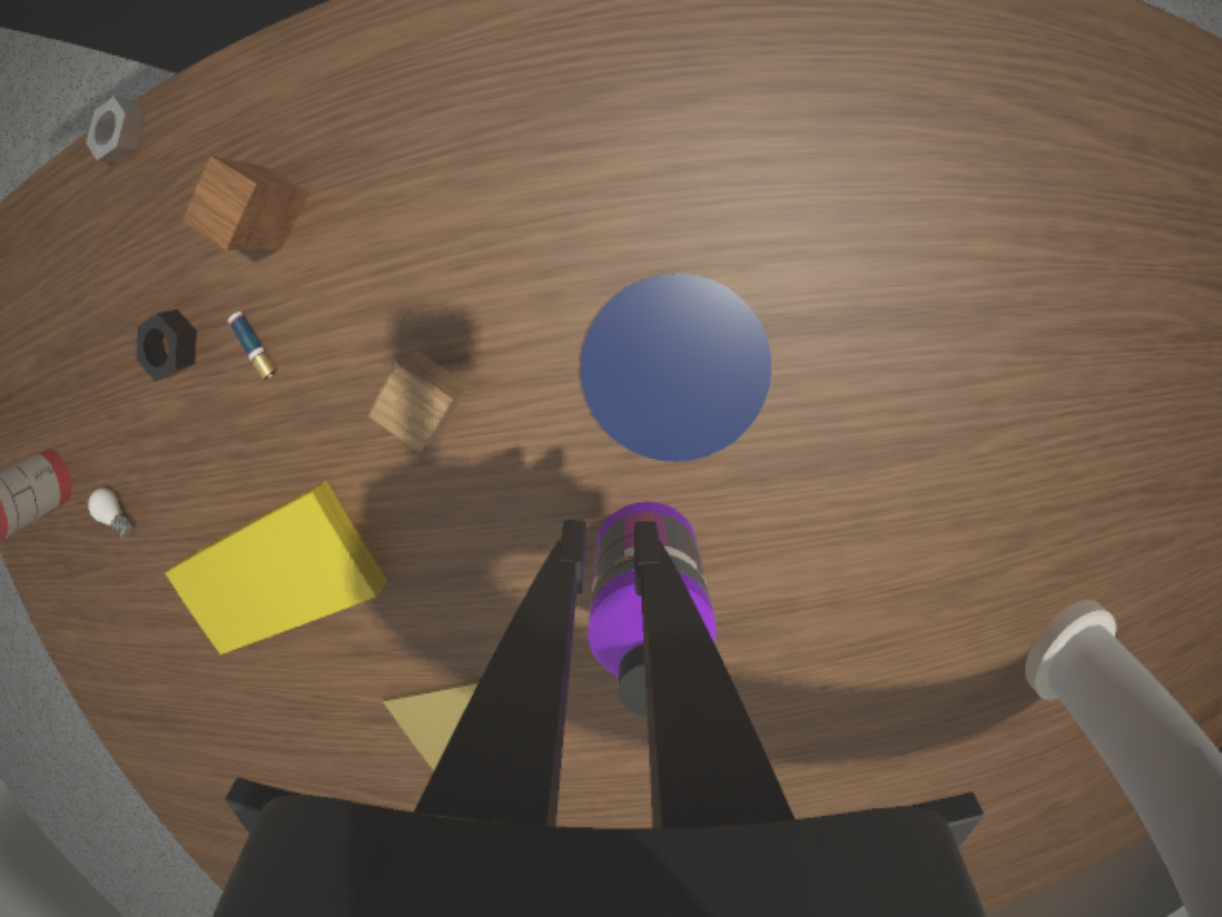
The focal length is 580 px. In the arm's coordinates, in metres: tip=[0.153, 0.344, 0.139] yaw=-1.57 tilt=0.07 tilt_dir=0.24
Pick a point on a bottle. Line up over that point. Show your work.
Bottle: at (619, 597)
Where the gripper would land: (616, 418)
Offset right in the image ≈ 0.004 m
Offset up in the image ≈ -0.055 m
Image right, in the arm's axes = (cos(yaw), sin(yaw)) = (cos(-1.57), sin(-1.57)) = (0.001, -1.000)
Image up, in the arm's axes = (-sin(yaw), cos(yaw)) = (1.000, 0.001)
Move = offset right × image right + offset up × image up = 0.004 × (0.001, -1.000) + (-0.055) × (1.000, 0.001) = (-0.055, -0.004) m
New position = tip + move = (0.153, 0.344) + (-0.055, -0.004) = (0.098, 0.340) m
Length of the move = √((-0.055)² + (-0.004)²) = 0.055 m
Lined up to begin with (within 0.02 m)? 0.055 ≥ 0.02, so no
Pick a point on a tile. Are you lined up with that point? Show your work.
Tile: at (430, 715)
Where the gripper would land: (616, 418)
Offset right in the image ≈ -0.129 m
Offset up in the image ≈ -0.221 m
Image right, in the arm's axes = (cos(yaw), sin(yaw)) = (cos(-1.57), sin(-1.57)) = (0.001, -1.000)
Image up, in the arm's axes = (-sin(yaw), cos(yaw)) = (1.000, 0.001)
Move = offset right × image right + offset up × image up = -0.129 × (0.001, -1.000) + (-0.221) × (1.000, 0.001) = (-0.221, 0.129) m
New position = tip + move = (0.153, 0.344) + (-0.221, 0.129) = (-0.068, 0.473) m
Length of the move = √((-0.221)² + 0.129²) = 0.256 m
Lined up (within 0.02 m)? 0.256 ≥ 0.02, so no
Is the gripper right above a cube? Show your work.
Cube: at (417, 400)
Where the gripper would land: (616, 418)
Offset right in the image ≈ -0.097 m
Offset up in the image ≈ 0.016 m
Image right, in the arm's axes = (cos(yaw), sin(yaw)) = (cos(-1.57), sin(-1.57)) = (0.001, -1.000)
Image up, in the arm's axes = (-sin(yaw), cos(yaw)) = (1.000, 0.001)
Move = offset right × image right + offset up × image up = -0.097 × (0.001, -1.000) + 0.016 × (1.000, 0.001) = (0.016, 0.097) m
New position = tip + move = (0.153, 0.344) + (0.016, 0.097) = (0.169, 0.441) m
Length of the move = √(0.016² + 0.097²) = 0.098 m
Lined up (within 0.02 m)? 0.098 ≥ 0.02, so no
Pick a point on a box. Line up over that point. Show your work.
Box: at (277, 572)
Where the gripper would land: (616, 418)
Offset right in the image ≈ -0.215 m
Offset up in the image ≈ -0.099 m
Image right, in the arm's axes = (cos(yaw), sin(yaw)) = (cos(-1.57), sin(-1.57)) = (0.001, -1.000)
Image up, in the arm's axes = (-sin(yaw), cos(yaw)) = (1.000, 0.001)
Move = offset right × image right + offset up × image up = -0.215 × (0.001, -1.000) + (-0.099) × (1.000, 0.001) = (-0.099, 0.215) m
New position = tip + move = (0.153, 0.344) + (-0.099, 0.215) = (0.054, 0.559) m
Length of the move = √((-0.099)² + 0.215²) = 0.237 m
Lined up to begin with (within 0.02 m)? 0.237 ≥ 0.02, so no
